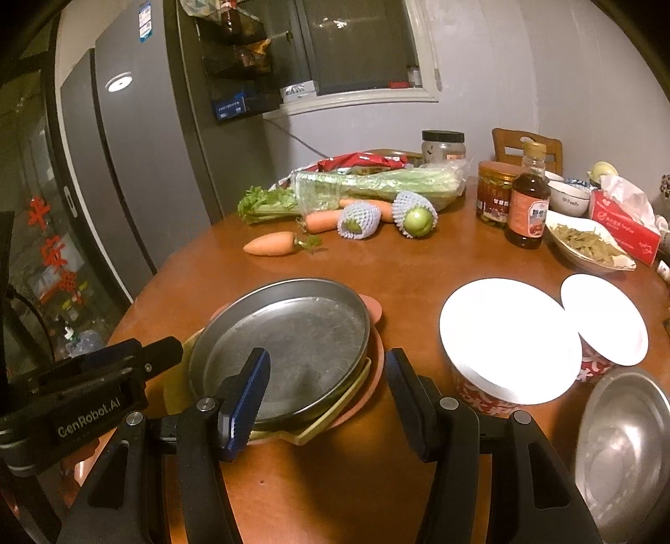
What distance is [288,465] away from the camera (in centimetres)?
14.1

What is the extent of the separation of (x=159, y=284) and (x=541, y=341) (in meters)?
0.495

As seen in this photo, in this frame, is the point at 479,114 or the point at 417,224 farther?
the point at 479,114

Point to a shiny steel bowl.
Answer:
(623, 452)

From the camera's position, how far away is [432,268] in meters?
0.292

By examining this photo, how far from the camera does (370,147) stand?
1214 millimetres

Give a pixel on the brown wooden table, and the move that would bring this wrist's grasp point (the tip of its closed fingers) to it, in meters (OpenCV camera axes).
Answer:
(419, 268), offset (0.105, -0.059, 0.167)

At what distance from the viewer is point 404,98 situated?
1007 mm

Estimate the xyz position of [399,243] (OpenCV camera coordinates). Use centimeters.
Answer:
(9.6, -6.0, 34.8)

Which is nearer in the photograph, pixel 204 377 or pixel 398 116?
pixel 204 377

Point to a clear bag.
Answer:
(377,184)

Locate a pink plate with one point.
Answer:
[376,363]

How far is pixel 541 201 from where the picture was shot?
0.799 feet

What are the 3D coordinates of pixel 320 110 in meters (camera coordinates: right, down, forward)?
(-0.052, -0.910, 1.115)

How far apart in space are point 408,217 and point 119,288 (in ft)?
5.630

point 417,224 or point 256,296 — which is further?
point 417,224

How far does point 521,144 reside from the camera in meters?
0.830

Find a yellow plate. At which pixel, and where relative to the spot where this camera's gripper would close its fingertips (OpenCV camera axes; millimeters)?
[299, 439], offset (-16, 38, -19)

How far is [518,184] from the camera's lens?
10.35 inches

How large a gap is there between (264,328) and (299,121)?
1.315 meters

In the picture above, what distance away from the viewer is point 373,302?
0.219 meters

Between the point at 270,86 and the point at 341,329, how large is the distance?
148.5cm

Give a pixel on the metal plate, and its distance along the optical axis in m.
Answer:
(284,347), 0.192 m
